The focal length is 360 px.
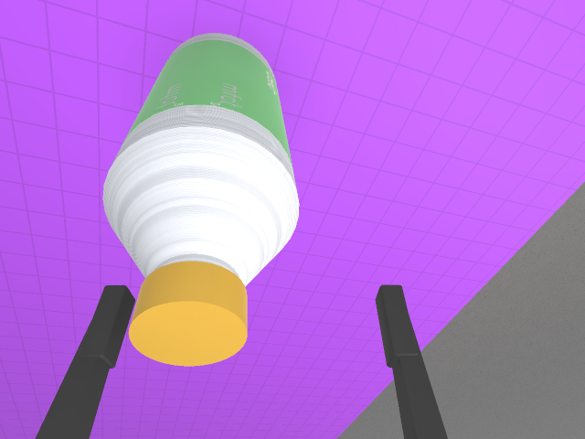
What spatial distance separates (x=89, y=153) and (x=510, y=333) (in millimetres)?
1934

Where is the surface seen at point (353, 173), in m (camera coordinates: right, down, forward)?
(0.045, -0.034, 0.270)

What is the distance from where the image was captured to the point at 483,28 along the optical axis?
0.213 m

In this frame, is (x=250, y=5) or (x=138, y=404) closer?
(x=250, y=5)

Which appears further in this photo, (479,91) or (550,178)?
(550,178)

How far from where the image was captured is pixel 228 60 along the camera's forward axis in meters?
0.165

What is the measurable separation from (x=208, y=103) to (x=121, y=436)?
57.9cm

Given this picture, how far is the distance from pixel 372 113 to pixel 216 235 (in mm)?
173

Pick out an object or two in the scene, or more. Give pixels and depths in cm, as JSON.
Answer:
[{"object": "bottle", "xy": [202, 198], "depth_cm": 10.5}]

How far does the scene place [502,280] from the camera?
4.621 ft

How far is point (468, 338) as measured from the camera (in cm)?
167.5

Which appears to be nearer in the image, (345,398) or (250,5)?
(250,5)

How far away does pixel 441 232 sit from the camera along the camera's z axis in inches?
12.60

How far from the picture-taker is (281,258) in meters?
0.320

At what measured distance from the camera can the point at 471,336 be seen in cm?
166.1

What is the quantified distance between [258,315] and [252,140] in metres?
0.283

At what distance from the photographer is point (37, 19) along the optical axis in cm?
18.7

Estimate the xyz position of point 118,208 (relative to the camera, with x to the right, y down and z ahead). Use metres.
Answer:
(-0.055, -0.003, 0.115)
